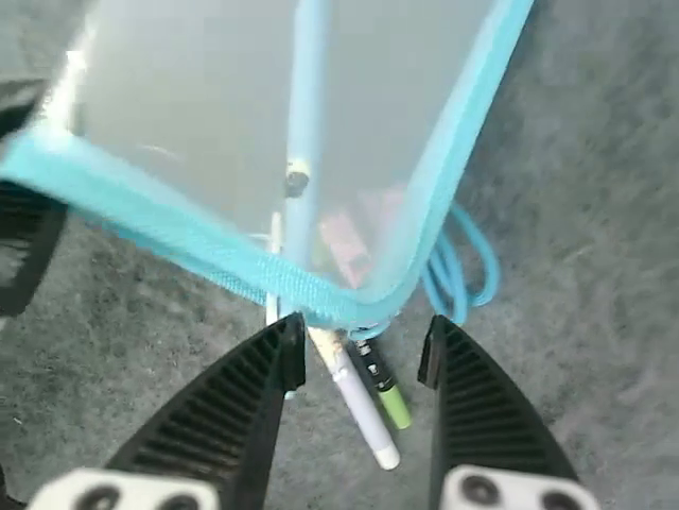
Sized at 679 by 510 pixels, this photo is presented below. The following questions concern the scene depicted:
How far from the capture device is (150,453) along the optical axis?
0.08m

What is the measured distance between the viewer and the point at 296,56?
21.6 centimetres

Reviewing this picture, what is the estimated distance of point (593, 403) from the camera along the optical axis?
0.26m

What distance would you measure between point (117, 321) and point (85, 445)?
0.08 m

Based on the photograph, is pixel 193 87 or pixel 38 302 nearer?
pixel 193 87

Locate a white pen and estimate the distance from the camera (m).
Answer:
(357, 408), 0.258 m

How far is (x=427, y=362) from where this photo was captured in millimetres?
119

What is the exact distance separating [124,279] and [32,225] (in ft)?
0.35

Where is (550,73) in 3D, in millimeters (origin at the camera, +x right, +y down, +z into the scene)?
(94, -85, 224)

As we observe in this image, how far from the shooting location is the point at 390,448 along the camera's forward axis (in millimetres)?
265

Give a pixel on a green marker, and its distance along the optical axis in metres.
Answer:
(384, 391), 0.253 metres

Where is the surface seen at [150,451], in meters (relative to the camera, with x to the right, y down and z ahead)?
(-0.034, 0.034, 0.082)

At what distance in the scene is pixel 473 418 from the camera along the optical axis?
9.3 centimetres

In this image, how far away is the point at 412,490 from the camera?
274 mm

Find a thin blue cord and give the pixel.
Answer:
(457, 283)

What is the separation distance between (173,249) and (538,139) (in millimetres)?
176

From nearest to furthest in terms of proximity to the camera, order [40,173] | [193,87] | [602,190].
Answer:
[40,173], [193,87], [602,190]

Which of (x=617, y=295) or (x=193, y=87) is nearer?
(x=193, y=87)

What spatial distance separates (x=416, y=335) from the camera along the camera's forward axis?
0.829ft

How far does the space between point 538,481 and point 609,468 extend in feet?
0.80
